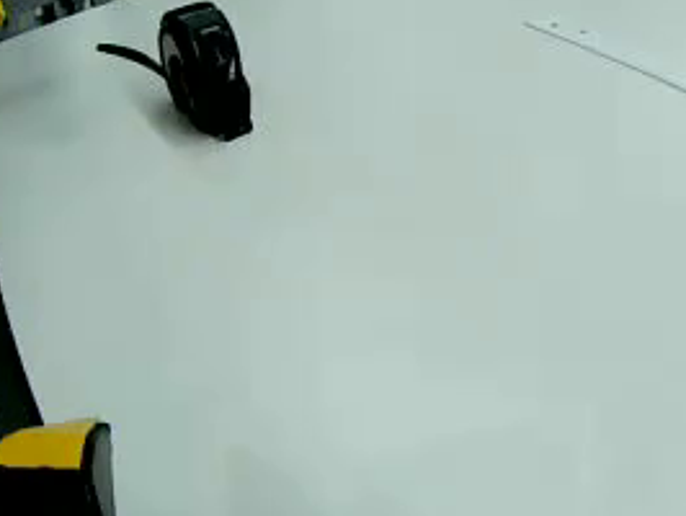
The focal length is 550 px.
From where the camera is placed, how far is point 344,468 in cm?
21.3

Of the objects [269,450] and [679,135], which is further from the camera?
[679,135]

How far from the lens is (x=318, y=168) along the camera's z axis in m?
0.360

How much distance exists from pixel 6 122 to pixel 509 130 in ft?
1.461

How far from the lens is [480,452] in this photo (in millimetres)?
214

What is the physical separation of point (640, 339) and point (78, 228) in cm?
33.4

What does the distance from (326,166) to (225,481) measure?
0.723 ft

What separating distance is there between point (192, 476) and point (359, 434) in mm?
73

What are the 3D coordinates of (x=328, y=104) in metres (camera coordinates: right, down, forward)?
(-0.013, -0.122, 0.423)

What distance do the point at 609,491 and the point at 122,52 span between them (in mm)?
562

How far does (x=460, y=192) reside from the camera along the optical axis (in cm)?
33.9

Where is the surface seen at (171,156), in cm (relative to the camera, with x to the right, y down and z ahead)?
(-12.5, -7.0, 37.6)

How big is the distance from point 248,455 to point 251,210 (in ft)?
0.527

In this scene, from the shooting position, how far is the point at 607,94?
0.438 m

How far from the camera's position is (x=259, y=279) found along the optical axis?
289 millimetres

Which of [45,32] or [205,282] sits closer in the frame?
[205,282]

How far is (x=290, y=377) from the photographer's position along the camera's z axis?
245mm

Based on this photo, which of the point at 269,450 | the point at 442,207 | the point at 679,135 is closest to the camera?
the point at 269,450

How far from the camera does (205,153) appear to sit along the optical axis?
37.7 centimetres

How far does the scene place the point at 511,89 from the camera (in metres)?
0.442

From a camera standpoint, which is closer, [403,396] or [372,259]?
[403,396]

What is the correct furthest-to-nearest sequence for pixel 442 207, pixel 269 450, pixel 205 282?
1. pixel 442 207
2. pixel 205 282
3. pixel 269 450

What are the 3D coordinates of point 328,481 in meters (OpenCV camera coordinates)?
(-0.008, 0.091, 0.208)
